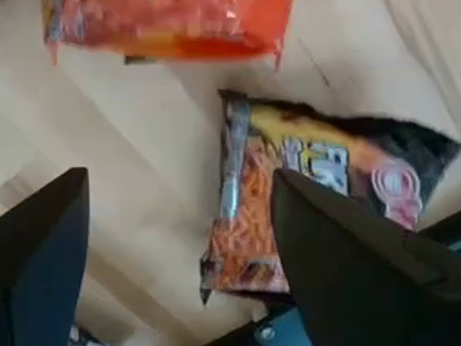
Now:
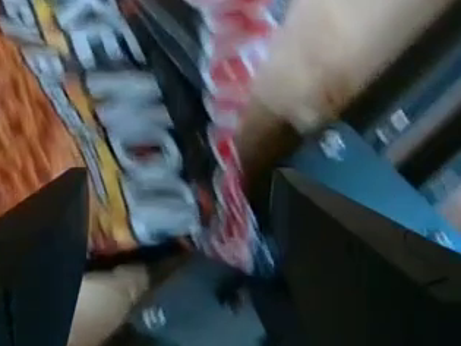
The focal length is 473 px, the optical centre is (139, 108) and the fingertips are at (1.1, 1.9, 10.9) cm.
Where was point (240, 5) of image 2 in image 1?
[403, 206]
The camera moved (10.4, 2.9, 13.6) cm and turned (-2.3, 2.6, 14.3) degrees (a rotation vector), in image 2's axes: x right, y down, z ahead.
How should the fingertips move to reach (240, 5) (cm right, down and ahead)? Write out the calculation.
Same point in image 1: (403, 206)
Lens distortion: small
Without the rotation = (403, 206) rotated by (2.3, -2.6, -14.3) degrees = (388, 121)
Parallax in x = 388 - 240 = 148 px
Pixels from centre = 388 - 139 = 249 px
Depth = (focal length × move right - pixels from centre × move ahead) / parallax = (473 × 10.4 - 249 × 13.6) / 148 = (4919.2 - 3386.4) / 148 = 1532.8 / 148 = 10.4 cm
Right of the camera = (x - centre x) × depth / focal length = (240 - 139) × 10.4 / 473 = 2.2 cm
Down from the camera = (y - centre y) × depth / focal length = (5 - 108) × 10.4 / 473 = -2.3 cm
Offset = (right, down, depth) - fingertips = (2.2, -2.3, 10.4) - (1.1, 1.9, 10.9) = (1.1, -4.2, -0.5) cm
Between the fingers? no
